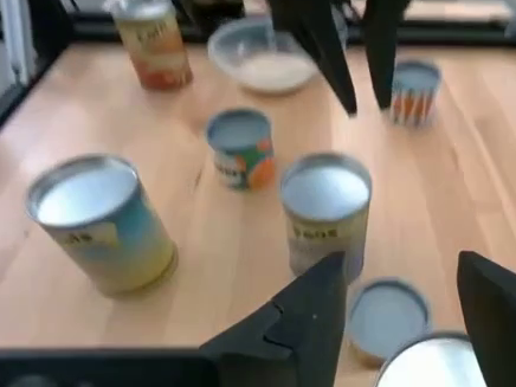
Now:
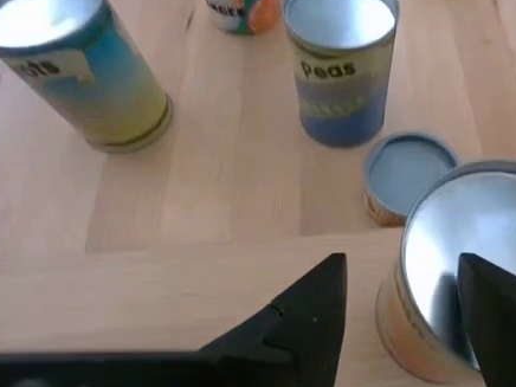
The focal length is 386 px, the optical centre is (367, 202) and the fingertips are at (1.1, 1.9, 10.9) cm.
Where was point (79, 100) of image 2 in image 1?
[103, 259]
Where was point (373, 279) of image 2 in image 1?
out of view
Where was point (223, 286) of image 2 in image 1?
out of view
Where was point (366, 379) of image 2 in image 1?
out of view
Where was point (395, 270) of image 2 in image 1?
out of view
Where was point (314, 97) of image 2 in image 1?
[302, 252]
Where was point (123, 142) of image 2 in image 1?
[132, 289]
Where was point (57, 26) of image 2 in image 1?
[97, 205]
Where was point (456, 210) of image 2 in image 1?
[428, 369]
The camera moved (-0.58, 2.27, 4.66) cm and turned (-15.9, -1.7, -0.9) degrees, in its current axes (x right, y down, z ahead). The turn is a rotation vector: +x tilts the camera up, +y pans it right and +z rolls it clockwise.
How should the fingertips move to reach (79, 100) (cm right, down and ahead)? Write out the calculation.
Match in image 1: (103, 259)
Lens distortion: small
With the camera's turn undone = (103, 259) rotated by (15.9, 1.7, 0.9) degrees = (120, 147)
Shift in y = 147 − 100 = 47 px
Pixels from centre = 147 − 202 = -55 px
Depth = (focal length × move down − pixels from centre × move ahead) / shift = (386 × 2.27 − (-55) × 4.66) / 47 = (876.22 − (-256.3)) / 47 = 1132.52 / 47 = 24.1 cm
Right of the camera ≈ -18.3 cm
Down from the camera ≈ -6.5 cm
From the fingertips = (right, down, depth) − fingertips = (-18.3, -6.5, 24.1) − (1.1, 1.9, 10.9) = (-19.4, -8.4, 13.2) cm
Between the fingers? no
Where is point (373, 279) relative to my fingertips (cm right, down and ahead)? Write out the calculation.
Match in image 1: out of view, so can't triangulate
Depth by eye ≈ 20.6 cm
Right of the camera = (x − centre x) × depth / focal length = (373 − 367) × 20.6 / 386 = 0.3 cm
Down from the camera = (y − centre y) × depth / focal length = (279 − 202) × 20.6 / 386 = 4.1 cm
From the fingertips = (right, down, depth) − fingertips = (0.3, 4.1, 20.6) − (1.1, 1.9, 10.9) = (-0.8, 2.2, 9.7) cm
Between the fingers? no
